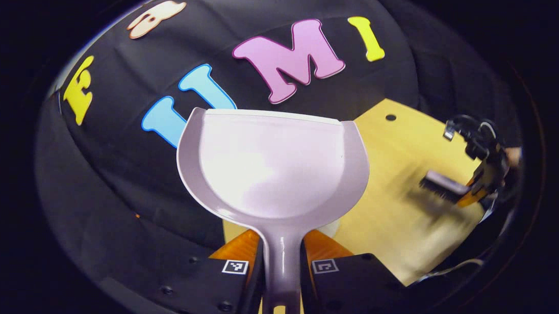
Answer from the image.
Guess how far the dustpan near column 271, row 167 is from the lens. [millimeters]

158 mm

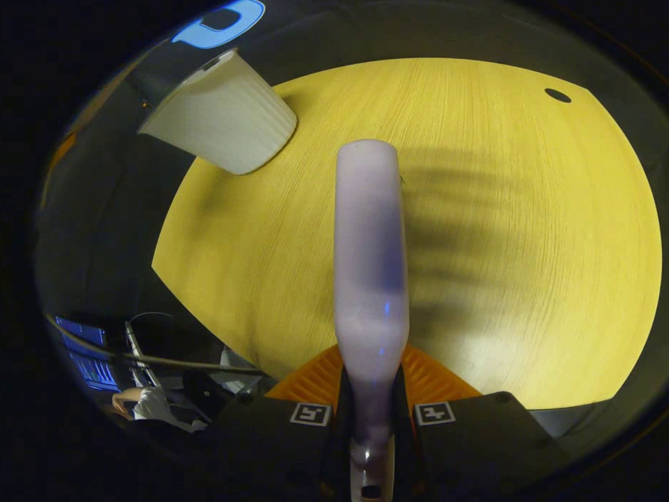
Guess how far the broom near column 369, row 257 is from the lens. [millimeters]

93 mm

